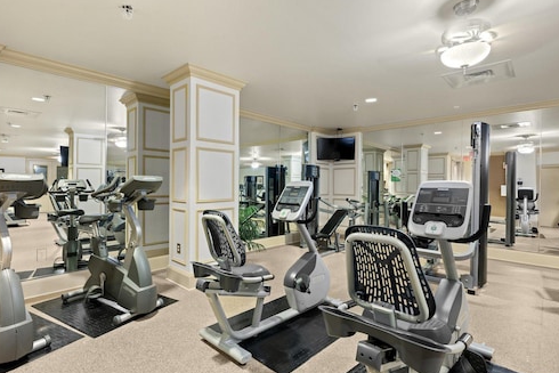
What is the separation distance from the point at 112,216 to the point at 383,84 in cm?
416

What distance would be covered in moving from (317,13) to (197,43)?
126 cm

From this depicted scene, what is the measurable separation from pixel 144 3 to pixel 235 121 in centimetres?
198

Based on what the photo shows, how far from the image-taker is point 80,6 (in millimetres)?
2264

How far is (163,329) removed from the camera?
264 cm

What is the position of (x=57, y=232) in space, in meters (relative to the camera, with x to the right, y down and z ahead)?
(-2.88, 0.59, 3.63)

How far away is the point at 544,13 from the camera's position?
8.34 ft

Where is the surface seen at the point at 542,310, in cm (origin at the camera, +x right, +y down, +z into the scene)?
(281, 133, 336)

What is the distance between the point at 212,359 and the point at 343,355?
1021 mm

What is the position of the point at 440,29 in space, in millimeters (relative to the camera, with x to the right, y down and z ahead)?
(1451, -1429, 2761)

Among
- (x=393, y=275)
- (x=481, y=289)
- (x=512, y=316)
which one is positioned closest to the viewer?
(x=393, y=275)

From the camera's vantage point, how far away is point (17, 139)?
3273 mm

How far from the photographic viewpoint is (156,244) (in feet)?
14.6

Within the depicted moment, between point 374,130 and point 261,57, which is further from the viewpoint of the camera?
point 374,130

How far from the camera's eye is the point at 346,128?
769cm

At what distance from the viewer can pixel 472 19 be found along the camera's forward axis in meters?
2.52

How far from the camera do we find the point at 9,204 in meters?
2.12

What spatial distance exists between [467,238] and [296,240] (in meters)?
5.36

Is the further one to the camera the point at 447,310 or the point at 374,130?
the point at 374,130

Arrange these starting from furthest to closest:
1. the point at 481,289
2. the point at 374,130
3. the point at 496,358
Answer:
the point at 374,130 → the point at 481,289 → the point at 496,358

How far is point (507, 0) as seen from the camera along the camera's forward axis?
2.36 metres

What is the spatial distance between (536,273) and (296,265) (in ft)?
14.0

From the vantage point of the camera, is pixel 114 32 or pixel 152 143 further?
pixel 152 143
